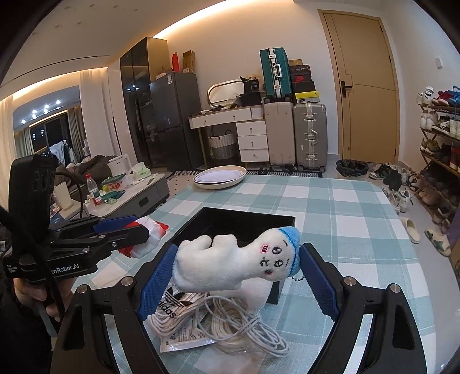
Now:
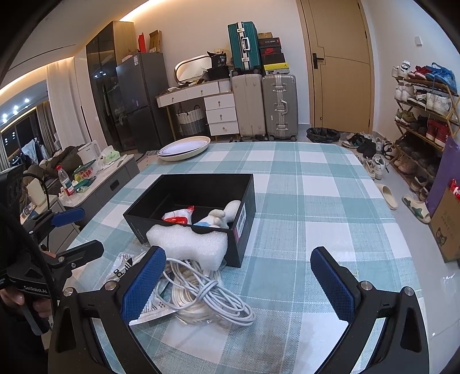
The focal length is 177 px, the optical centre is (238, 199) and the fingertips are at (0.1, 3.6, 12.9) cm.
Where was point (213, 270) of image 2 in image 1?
[258, 308]
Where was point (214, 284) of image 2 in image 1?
[257, 321]
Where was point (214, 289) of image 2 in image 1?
[255, 324]
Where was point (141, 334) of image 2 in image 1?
[174, 359]
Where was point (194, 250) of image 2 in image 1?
[241, 288]
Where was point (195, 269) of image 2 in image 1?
[240, 305]
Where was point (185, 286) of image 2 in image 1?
[227, 320]
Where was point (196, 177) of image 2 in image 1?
[237, 213]
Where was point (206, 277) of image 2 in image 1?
[249, 314]
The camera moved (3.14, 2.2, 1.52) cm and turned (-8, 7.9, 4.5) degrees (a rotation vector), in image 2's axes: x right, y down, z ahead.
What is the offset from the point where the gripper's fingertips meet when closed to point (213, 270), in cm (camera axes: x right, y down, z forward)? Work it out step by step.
In image 1: (258, 308)
Lens distortion: too large to triangulate
Depth by eye ≈ 16.1 cm
Right of the camera ≈ -2.5 cm
Down from the camera ≈ 6.9 cm
Offset = (right, down, depth) - fingertips = (-2.5, 6.9, 16.1) - (0.1, 3.6, 12.9) = (-2.6, 3.3, 3.2) cm
Would closing now pinch that exact spot? no
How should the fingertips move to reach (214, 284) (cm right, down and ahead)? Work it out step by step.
In image 1: (257, 321)
Lens distortion: too large to triangulate
Depth by eye ≈ 16.1 cm
Right of the camera ≈ -2.4 cm
Down from the camera ≈ 8.6 cm
Offset = (right, down, depth) - fingertips = (-2.4, 8.6, 16.1) - (0.1, 3.6, 12.9) = (-2.5, 5.0, 3.2) cm
Would closing now pinch that exact spot? no
